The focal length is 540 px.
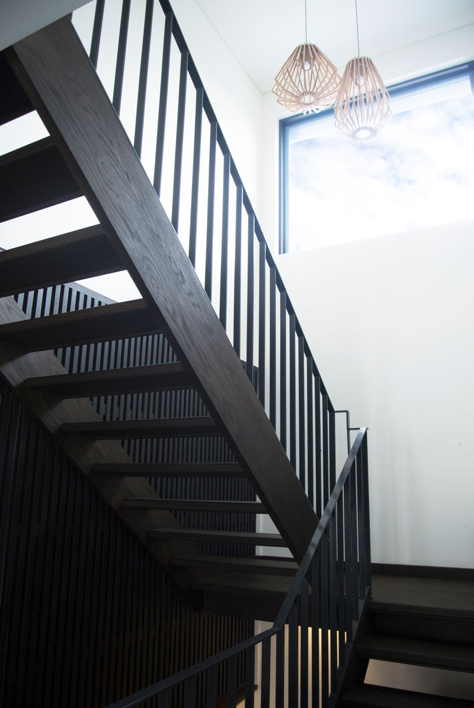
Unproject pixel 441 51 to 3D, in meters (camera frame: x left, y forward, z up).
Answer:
(-2.03, 5.37, 3.00)

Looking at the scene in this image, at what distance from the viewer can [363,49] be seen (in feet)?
18.6

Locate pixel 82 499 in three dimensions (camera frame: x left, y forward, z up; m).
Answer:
(0.86, 3.00, -0.81)

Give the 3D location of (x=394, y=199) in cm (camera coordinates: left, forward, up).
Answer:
(-156, 537, 153)

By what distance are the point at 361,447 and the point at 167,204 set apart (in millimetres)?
2572

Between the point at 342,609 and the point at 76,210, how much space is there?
2854 mm

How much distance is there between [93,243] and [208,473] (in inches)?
54.1

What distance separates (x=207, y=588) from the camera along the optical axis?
3691 mm

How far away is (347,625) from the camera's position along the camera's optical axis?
2.70 m

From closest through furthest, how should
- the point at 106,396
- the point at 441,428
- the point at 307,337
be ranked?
the point at 106,396, the point at 441,428, the point at 307,337

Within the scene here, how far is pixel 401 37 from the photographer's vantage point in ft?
18.0

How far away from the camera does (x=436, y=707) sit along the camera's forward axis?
2.46m

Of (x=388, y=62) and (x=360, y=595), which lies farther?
(x=388, y=62)

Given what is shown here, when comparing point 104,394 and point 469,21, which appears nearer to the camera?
point 104,394

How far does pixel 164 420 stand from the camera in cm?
248

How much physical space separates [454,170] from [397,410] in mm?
2347

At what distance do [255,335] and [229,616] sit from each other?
2796 mm

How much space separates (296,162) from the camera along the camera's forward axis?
6.08 m

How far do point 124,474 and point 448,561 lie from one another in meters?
2.82

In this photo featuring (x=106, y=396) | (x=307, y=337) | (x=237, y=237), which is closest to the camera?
(x=237, y=237)

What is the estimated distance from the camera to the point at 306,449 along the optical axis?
15.6 ft

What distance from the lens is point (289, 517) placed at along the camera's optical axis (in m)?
2.74
